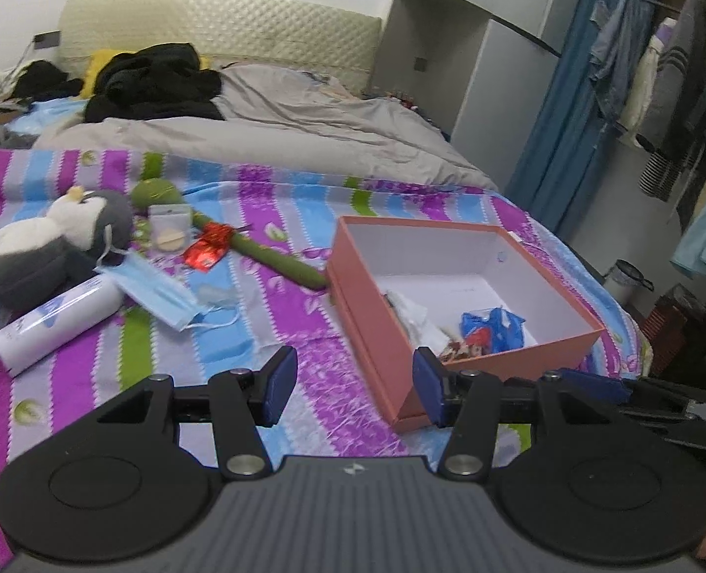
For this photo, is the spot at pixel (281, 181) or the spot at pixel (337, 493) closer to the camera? spot at pixel (337, 493)
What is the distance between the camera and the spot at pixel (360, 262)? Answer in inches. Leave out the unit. 19.0
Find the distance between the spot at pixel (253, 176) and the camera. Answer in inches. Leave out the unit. 30.8
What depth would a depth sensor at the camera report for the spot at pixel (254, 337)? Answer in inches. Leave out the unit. 18.9
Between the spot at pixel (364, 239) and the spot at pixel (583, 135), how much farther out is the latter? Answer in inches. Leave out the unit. 52.6
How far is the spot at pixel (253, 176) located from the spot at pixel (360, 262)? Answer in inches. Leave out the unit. 17.1
